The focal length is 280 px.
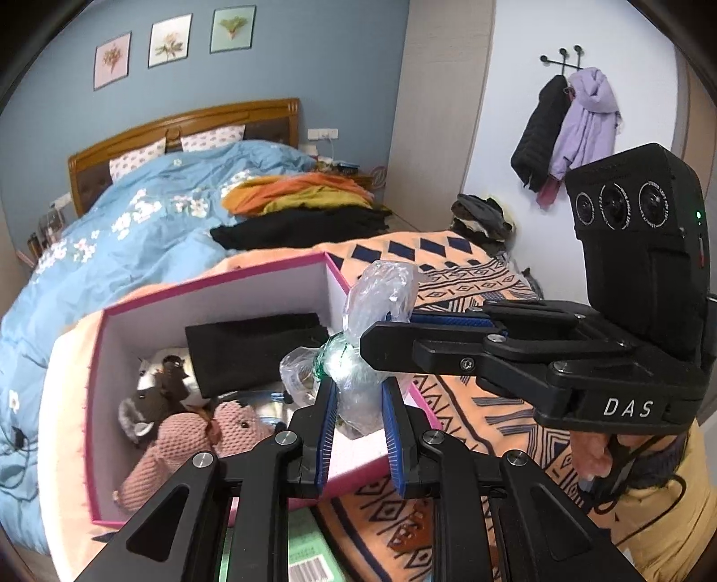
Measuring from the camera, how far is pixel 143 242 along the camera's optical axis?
64.8cm

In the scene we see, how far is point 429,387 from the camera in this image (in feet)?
1.089

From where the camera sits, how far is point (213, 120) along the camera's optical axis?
130.7 cm

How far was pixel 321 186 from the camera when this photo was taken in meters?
0.882

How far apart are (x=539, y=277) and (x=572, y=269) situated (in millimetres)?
229

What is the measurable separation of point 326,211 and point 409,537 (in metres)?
0.800

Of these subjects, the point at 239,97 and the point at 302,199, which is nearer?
the point at 302,199

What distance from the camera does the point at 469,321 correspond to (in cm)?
10.9

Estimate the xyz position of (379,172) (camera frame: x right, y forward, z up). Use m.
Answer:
(0.174, 2.287, 1.309)

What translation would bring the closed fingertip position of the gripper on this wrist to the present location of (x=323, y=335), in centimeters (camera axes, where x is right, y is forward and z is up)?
(-4.6, 21.7, 0.9)

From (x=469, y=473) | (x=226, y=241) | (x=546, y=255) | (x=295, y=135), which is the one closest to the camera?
(x=469, y=473)

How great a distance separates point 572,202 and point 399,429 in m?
0.150

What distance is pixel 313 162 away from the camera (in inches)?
57.55

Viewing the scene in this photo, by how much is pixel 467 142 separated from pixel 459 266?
1.451m

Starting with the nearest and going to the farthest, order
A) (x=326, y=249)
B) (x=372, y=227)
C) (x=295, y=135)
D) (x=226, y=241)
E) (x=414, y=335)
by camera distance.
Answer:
1. (x=414, y=335)
2. (x=326, y=249)
3. (x=226, y=241)
4. (x=372, y=227)
5. (x=295, y=135)

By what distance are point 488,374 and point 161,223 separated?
1.069 meters

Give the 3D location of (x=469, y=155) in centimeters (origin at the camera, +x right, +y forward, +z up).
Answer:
(71.3, 148.6, 104.6)

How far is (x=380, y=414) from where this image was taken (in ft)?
0.400

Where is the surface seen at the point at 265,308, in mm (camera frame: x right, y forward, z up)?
(-121, 339, 9)

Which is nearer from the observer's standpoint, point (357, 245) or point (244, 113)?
point (357, 245)

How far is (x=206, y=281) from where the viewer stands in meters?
0.276

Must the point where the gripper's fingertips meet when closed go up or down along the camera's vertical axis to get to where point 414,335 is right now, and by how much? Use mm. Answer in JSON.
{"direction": "up", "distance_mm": 28}

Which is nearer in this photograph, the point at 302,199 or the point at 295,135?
the point at 302,199

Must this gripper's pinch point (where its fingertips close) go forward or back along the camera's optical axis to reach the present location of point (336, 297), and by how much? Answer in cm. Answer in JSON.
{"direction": "forward", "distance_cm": 19.5}

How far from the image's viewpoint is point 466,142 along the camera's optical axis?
4.780 feet

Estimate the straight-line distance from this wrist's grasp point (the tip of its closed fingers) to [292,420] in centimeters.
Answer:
4.7

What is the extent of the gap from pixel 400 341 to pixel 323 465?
5.0cm
